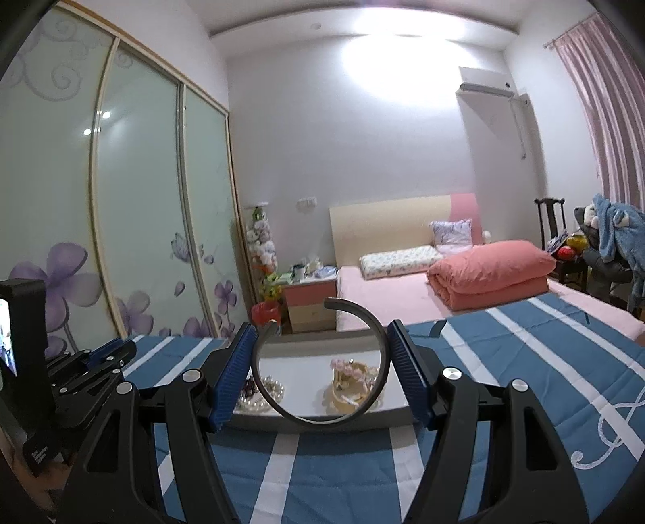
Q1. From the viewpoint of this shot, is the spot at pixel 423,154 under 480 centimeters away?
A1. yes

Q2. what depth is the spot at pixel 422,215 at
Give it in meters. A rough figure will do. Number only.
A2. 2.15

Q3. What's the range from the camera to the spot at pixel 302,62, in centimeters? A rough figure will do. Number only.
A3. 204

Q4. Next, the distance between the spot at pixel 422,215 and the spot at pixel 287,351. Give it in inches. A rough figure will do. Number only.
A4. 81

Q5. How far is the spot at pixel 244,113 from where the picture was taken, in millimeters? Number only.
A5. 2186

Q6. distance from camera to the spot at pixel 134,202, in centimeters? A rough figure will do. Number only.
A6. 101

